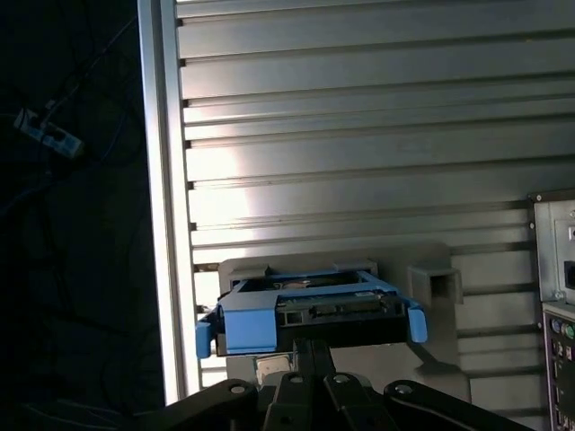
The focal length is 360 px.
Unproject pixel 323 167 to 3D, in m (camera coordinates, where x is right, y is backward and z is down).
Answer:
(0.035, -0.339, -0.050)

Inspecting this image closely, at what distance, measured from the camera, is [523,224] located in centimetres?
33.6

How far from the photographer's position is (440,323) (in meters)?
0.33

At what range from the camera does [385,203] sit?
1.109ft

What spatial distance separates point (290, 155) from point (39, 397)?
133.7 centimetres

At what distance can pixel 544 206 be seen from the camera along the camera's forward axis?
0.32 meters

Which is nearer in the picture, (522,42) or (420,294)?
(420,294)

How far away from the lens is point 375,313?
184 millimetres

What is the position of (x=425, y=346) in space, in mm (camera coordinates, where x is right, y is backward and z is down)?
(130, -333, 119)

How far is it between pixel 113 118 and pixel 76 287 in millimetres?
565

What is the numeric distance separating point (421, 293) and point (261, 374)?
0.16 metres

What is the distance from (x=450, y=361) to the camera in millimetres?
333

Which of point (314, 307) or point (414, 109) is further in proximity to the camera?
point (414, 109)

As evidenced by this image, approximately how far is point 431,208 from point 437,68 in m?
0.13

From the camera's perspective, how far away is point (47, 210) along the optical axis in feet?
3.75

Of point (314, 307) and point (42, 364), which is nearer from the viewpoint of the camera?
point (314, 307)

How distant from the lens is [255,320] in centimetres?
18.1
